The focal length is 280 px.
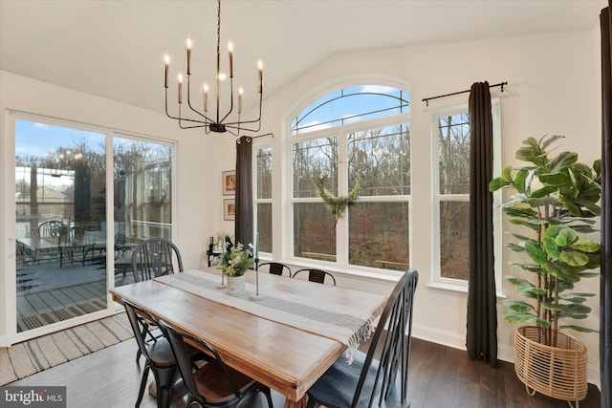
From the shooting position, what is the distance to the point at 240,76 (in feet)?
11.3

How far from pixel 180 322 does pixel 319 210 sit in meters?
2.35

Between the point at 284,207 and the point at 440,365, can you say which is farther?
the point at 284,207

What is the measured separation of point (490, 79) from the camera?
2469 mm

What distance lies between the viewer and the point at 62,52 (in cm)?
262

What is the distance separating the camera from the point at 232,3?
2531 millimetres

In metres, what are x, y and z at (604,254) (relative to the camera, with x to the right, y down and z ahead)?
(1.62, 0.27, 1.49)

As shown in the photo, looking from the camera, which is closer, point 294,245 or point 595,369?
point 595,369

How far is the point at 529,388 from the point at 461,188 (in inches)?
65.5

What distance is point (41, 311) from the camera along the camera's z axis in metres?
2.94

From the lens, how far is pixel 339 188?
11.2 feet

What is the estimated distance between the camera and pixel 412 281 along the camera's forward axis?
4.39ft

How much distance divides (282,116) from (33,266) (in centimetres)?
330

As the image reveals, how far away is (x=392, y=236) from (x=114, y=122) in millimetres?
3635

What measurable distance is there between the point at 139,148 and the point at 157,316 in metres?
2.90

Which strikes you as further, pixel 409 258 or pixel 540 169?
pixel 409 258

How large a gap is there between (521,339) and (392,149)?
6.72 feet

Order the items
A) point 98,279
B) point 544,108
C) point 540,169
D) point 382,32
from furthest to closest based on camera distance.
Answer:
point 98,279 > point 382,32 > point 544,108 > point 540,169

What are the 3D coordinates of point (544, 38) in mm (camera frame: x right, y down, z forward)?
(1947, -1350, 2248)

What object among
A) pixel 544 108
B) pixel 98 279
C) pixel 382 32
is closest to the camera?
pixel 544 108

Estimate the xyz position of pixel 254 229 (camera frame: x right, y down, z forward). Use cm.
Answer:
(-79, 40, 424)

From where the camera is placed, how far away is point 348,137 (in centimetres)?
341

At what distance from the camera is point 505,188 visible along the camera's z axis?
2.42m
